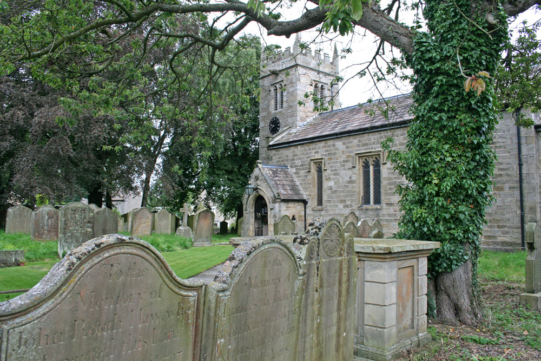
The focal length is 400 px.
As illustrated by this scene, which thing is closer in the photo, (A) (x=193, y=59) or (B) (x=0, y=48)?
(B) (x=0, y=48)

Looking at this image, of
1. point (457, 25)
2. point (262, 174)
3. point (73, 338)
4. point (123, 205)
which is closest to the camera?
point (73, 338)

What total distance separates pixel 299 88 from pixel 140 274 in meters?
25.5

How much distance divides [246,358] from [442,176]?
16.5 ft

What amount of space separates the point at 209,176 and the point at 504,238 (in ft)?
61.8

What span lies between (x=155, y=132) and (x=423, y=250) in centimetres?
878

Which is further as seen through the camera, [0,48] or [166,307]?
[0,48]

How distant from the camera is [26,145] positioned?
20281 millimetres

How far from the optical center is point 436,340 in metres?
5.89

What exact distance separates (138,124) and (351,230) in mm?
8042

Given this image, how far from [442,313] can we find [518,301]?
7.69ft

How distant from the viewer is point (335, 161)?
20781 millimetres

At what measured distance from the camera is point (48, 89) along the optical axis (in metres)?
20.6

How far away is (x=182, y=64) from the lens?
11.5m

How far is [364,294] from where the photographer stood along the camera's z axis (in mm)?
5254

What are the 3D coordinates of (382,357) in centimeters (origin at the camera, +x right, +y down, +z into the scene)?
(138, 219, 501)

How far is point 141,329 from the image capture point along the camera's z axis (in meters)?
2.52

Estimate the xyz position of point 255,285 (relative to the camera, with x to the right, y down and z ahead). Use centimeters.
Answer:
(-13, 85, 328)

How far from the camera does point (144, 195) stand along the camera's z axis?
79.4 feet

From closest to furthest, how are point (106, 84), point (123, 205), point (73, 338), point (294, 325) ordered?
point (73, 338)
point (294, 325)
point (106, 84)
point (123, 205)

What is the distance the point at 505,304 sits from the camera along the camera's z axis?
25.8ft

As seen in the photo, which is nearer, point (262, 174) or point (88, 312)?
point (88, 312)

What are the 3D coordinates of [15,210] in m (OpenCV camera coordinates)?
(-10.38, 1.24, 16.50)
